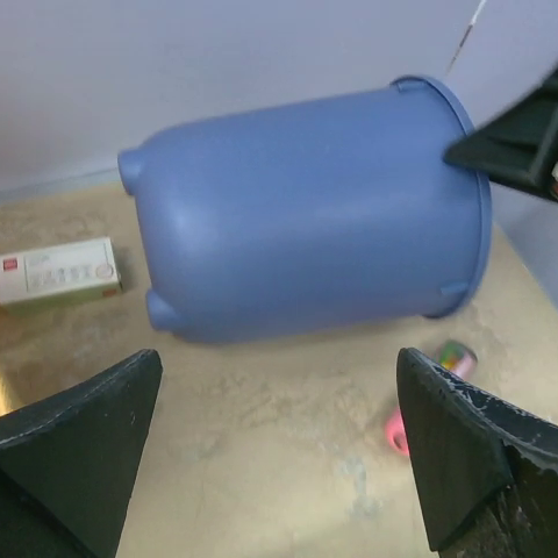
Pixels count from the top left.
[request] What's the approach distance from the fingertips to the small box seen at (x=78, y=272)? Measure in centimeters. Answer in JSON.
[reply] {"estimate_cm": 23.7}
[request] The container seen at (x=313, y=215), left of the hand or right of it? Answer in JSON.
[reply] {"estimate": "right"}
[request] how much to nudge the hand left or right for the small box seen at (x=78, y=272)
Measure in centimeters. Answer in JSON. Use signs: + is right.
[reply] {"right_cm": -21.8}
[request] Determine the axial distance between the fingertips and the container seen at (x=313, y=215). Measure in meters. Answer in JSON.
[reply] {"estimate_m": 0.174}
